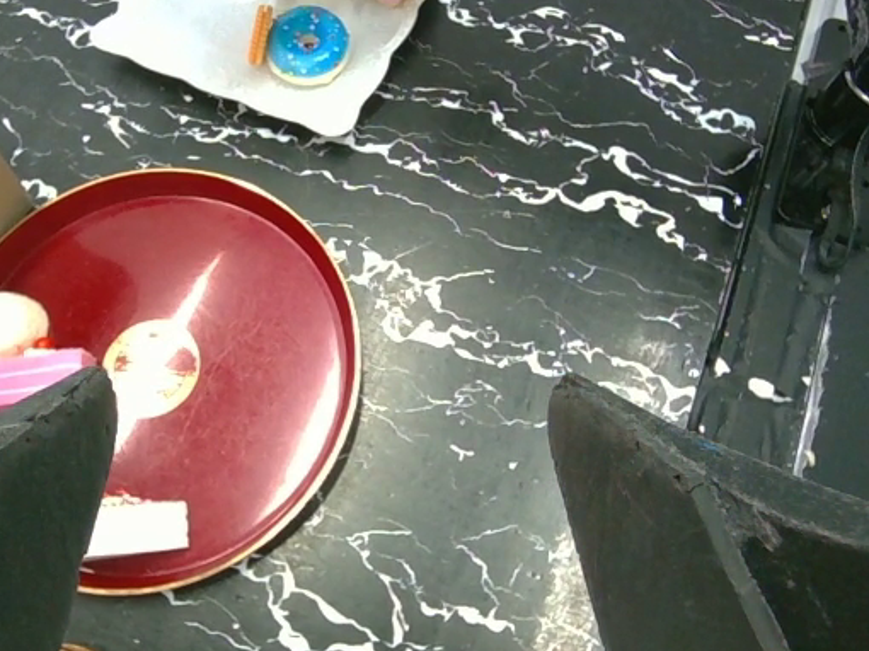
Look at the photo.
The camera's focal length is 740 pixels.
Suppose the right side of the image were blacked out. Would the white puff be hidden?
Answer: no
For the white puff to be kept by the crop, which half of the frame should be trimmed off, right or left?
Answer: right
